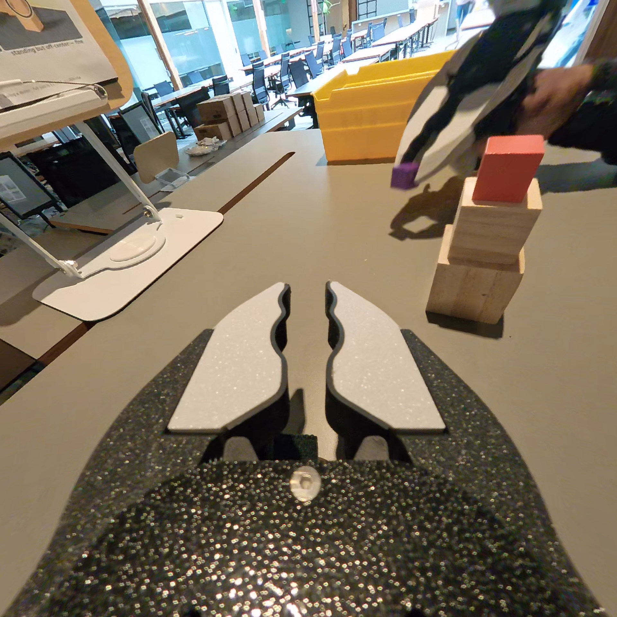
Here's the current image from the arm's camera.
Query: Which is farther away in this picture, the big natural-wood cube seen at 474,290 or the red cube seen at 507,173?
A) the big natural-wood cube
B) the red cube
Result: A
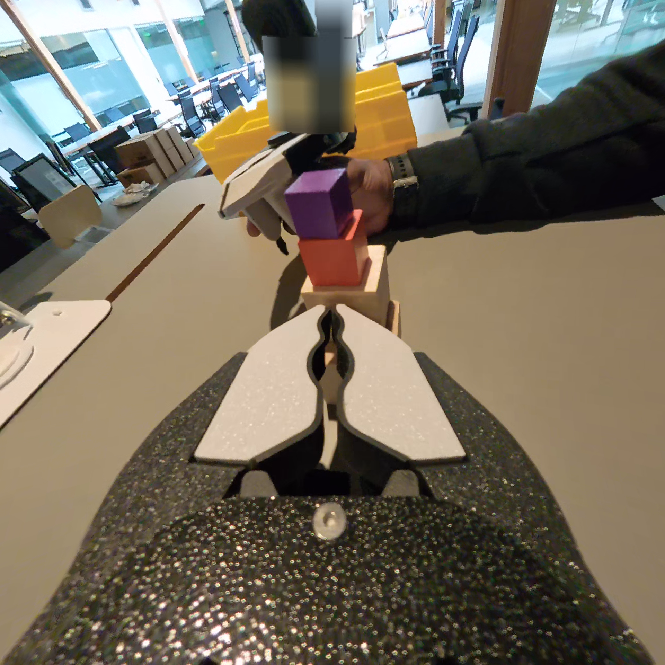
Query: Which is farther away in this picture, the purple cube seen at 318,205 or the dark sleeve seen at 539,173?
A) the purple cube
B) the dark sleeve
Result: B
